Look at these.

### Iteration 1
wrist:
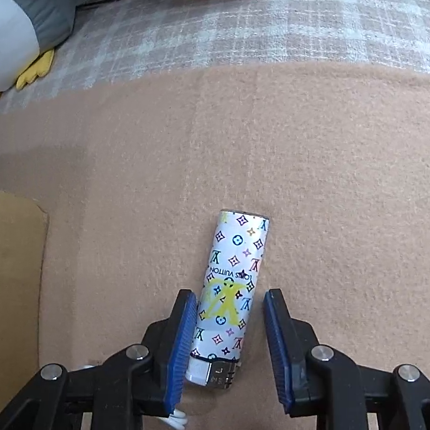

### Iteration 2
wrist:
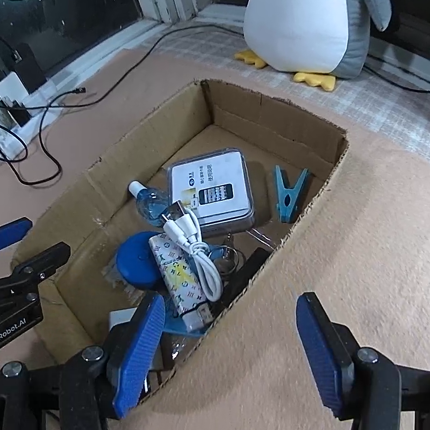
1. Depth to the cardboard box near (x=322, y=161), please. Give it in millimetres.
The estimated depth of the cardboard box near (x=322, y=161) from the camera is 245 millimetres.
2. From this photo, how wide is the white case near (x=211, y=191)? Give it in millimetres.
The white case near (x=211, y=191) has a width of 66 millimetres.
